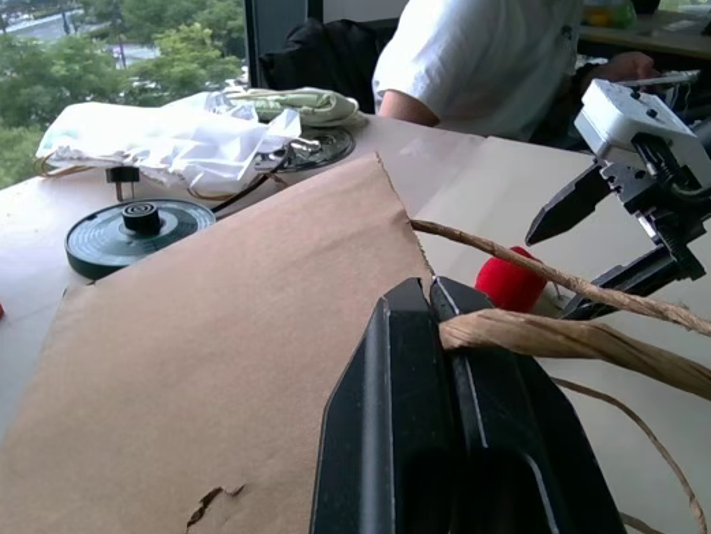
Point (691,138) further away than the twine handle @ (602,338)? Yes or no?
Yes
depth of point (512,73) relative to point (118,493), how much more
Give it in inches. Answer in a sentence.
Relative to point (118,493), point (512,73) is further back by 30.6 in.
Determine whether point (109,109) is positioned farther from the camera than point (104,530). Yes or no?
Yes
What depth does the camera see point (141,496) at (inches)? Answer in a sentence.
From where the picture was taken, point (141,496) is about 4.6 in away.
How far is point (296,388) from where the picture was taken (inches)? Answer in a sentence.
The camera sees point (296,388) at a depth of 4.6 in.
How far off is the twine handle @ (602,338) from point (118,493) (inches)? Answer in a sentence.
Between point (118,493) and the twine handle @ (602,338), the distance is 4.1 in.
